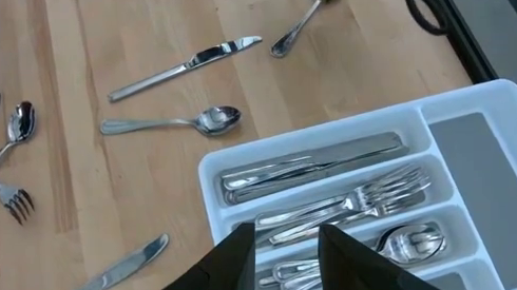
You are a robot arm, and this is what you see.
measured depth of the white tray @ [487, 143]: 17 inches
